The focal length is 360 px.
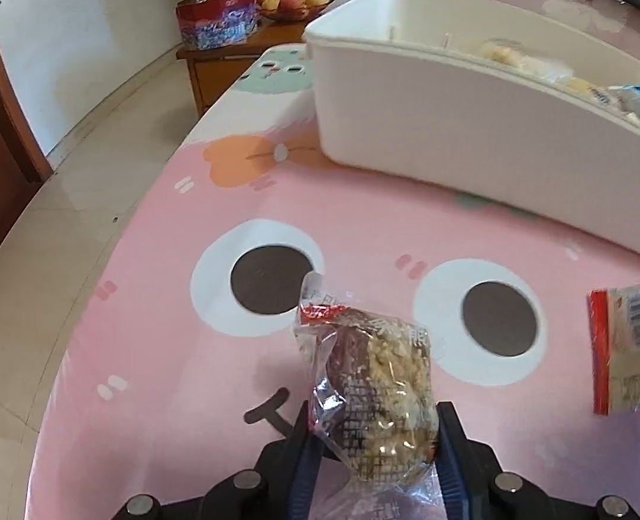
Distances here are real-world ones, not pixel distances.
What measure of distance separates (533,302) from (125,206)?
4.547ft

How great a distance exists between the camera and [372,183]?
0.693 feet

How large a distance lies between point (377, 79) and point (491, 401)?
0.16 m

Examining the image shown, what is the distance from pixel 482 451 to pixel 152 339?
0.480ft

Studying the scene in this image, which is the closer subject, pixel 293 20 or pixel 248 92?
pixel 248 92

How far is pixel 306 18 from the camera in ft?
3.35

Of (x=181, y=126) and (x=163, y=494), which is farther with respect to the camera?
(x=181, y=126)

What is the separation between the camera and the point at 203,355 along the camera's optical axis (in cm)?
15.1

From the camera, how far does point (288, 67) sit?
0.33 metres

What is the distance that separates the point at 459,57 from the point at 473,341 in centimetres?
13.1

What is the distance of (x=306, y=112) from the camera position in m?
0.27

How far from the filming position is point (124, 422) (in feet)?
0.44

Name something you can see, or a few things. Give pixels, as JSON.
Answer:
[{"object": "clear-wrapped nut cake", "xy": [381, 394]}, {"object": "red tin", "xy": [218, 21]}, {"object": "fruit bowl", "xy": [292, 0]}]

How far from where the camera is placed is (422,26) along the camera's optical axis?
317 mm

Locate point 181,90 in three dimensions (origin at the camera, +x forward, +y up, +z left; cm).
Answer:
(181.0, 97.7, 80.2)

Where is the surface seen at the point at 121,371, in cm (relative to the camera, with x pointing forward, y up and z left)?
(14.9, -4.7, 9.6)

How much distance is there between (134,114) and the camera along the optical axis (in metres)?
1.72
